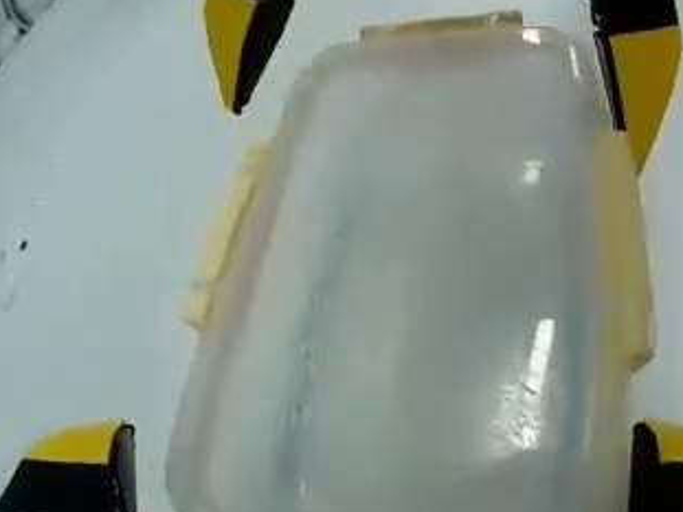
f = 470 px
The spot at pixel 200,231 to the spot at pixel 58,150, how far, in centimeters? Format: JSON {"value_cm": 25.5}
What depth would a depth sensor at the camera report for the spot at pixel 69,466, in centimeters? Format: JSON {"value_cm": 10.2}
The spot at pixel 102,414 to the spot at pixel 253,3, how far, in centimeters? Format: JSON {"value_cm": 21.2}
